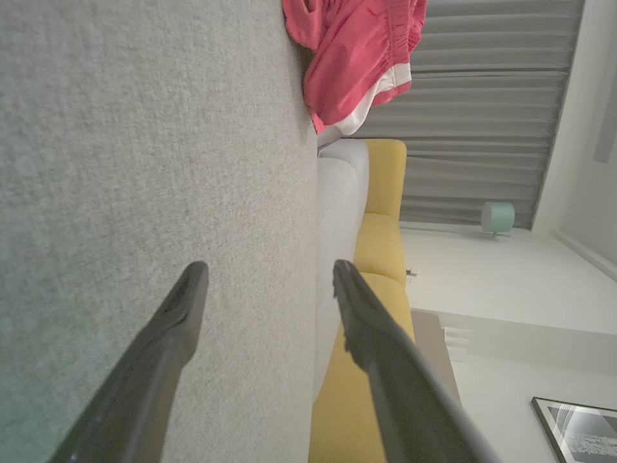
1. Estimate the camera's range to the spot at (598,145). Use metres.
Approximately 3.177 m
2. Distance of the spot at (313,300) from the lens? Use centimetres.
Approximately 41.1 cm
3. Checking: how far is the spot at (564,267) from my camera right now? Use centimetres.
Approximately 276.9 cm
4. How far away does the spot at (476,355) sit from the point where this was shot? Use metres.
Approximately 2.083 m
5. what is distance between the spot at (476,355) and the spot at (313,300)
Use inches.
Approximately 82.7 in
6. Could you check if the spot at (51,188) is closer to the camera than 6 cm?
No
